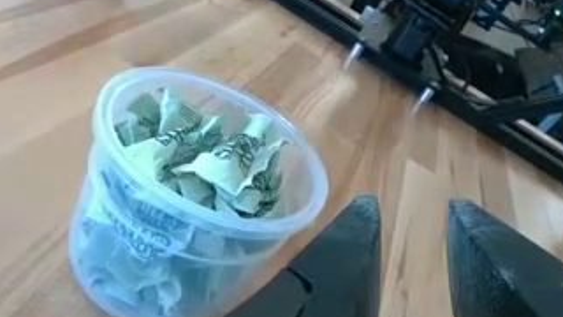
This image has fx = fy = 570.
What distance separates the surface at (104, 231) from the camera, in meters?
Around 0.229 meters
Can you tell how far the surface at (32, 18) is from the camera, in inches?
Around 17.1 inches
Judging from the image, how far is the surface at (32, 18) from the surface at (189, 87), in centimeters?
Around 21.3 centimeters
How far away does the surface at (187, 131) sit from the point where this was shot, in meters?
Around 0.255 meters
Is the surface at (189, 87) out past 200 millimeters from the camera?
Yes
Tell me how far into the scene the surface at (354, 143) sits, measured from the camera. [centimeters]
Around 52.0 centimeters
